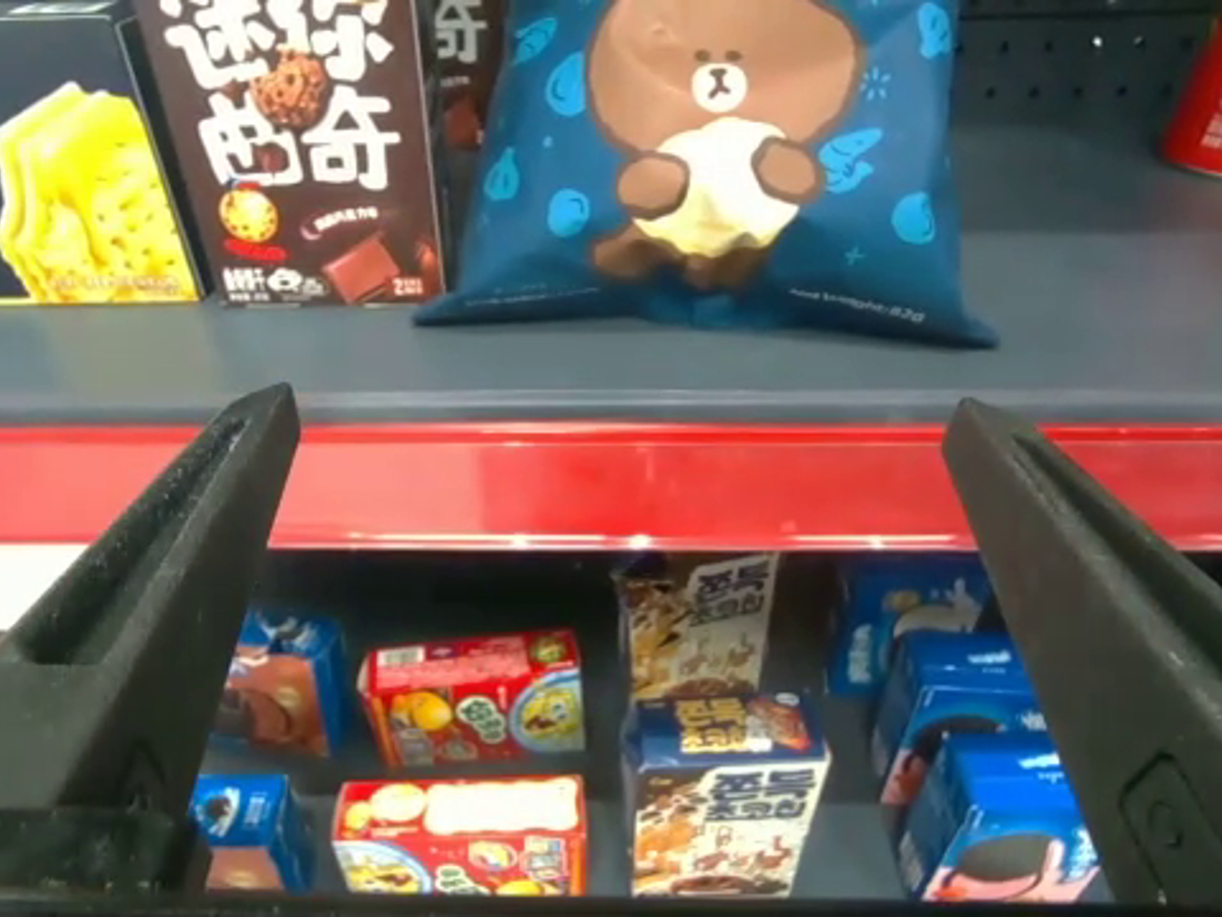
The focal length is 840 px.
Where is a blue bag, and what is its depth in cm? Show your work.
Position in the image: (716, 189)
Edges: (484, 153), (947, 172)
Span in the image = √((947 − 484)² + (172 − 153)²) = 463 px
True span ≈ 15.5 cm
Depth = focal length × true span / span in the image = 840 × 15.5 / 463 = 28.1 cm
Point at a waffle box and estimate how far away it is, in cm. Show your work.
Position in the image: (726, 755)
Edges: (627, 794), (818, 794)
Span in the image = 818 − 627 = 191 px
True span ≈ 11.0 cm
Depth = focal length × true span / span in the image = 840 × 11.0 / 191 = 48.4 cm
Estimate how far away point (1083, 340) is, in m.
0.303
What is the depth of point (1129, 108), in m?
0.484
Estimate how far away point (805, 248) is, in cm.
27.3
